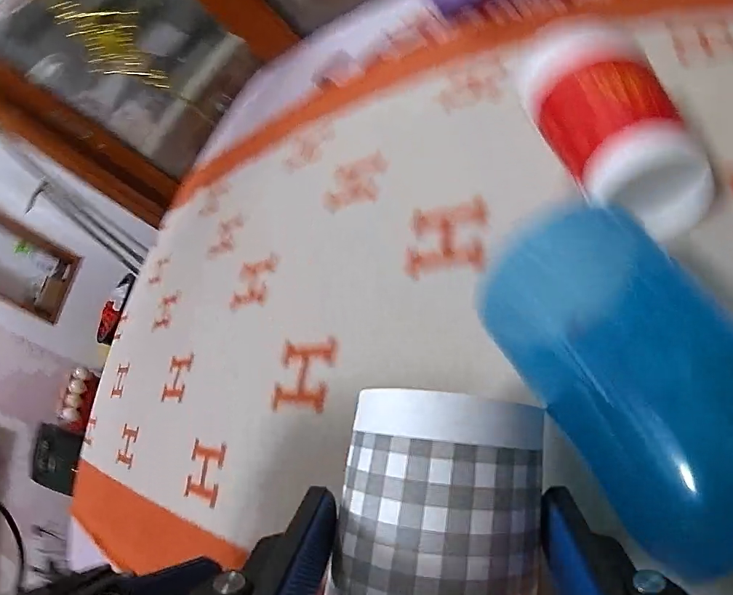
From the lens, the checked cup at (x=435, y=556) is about 0.087 m away.
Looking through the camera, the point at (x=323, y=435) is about 0.221 m away.
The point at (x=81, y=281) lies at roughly 1.445 m from the camera.
